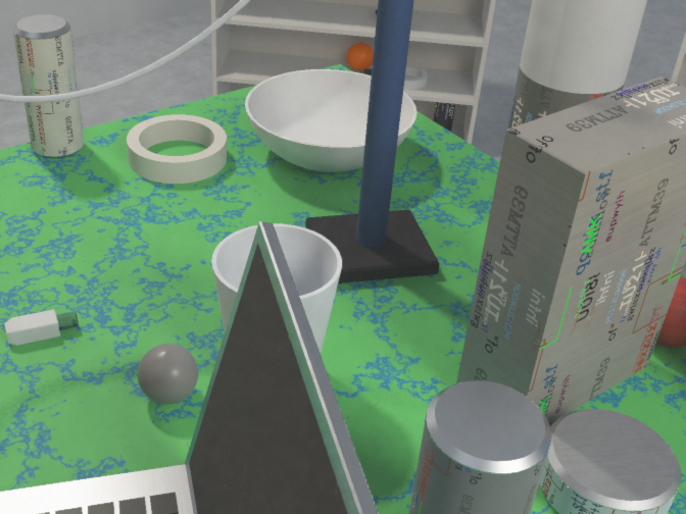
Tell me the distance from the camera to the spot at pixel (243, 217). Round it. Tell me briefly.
Roughly 83 cm from the viewpoint.

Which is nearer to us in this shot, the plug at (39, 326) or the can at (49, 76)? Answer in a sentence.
The plug is nearer.

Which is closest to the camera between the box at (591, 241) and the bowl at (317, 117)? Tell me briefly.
Closer: the box

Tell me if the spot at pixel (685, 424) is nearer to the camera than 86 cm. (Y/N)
Y

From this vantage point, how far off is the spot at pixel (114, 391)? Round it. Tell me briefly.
About 64 cm from the camera.

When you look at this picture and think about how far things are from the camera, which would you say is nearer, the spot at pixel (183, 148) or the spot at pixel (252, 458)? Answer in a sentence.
I'd say the spot at pixel (252, 458).

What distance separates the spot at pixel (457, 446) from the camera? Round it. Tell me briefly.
46 cm.

